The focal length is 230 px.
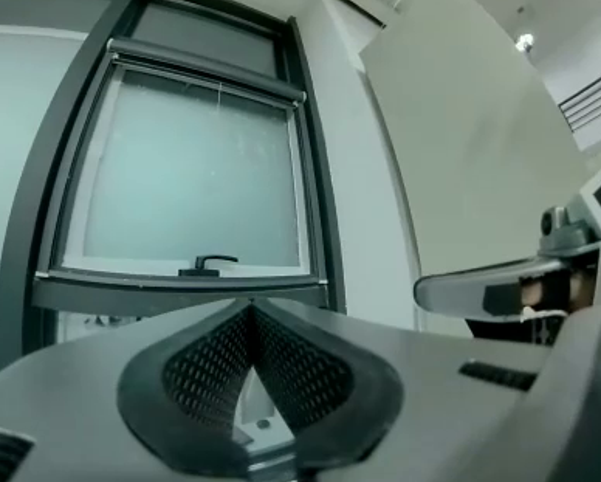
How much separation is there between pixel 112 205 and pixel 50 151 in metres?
0.230

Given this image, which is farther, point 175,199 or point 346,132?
point 346,132

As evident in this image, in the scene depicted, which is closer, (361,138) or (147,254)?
(147,254)

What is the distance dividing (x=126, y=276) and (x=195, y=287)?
184 mm

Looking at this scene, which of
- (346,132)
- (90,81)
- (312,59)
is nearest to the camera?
(90,81)

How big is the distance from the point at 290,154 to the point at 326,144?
0.155 meters

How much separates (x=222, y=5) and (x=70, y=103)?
1095 mm

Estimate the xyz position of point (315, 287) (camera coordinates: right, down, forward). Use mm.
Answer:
(50, 155, 801)

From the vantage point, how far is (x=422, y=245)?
58.1 cm

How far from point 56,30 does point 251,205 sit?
111.0 centimetres

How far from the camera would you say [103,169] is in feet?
1.687

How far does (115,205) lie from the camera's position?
53.2 centimetres

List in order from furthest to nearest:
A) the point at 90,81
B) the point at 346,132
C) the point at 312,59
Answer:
the point at 312,59
the point at 346,132
the point at 90,81

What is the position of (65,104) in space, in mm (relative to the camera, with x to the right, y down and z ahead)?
(-628, -348, 360)

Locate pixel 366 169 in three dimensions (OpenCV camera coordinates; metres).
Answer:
(0.217, -0.222, 0.735)

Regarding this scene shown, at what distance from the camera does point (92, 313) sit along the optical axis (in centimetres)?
42.6

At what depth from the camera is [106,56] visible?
1.460 feet

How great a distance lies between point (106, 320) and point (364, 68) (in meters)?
1.226

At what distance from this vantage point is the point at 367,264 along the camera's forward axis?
2.412 feet

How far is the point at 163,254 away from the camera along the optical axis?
1.982 feet

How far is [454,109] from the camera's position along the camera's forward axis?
1.577 feet

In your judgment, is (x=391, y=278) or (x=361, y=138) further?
(x=361, y=138)

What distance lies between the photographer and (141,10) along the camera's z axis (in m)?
0.627
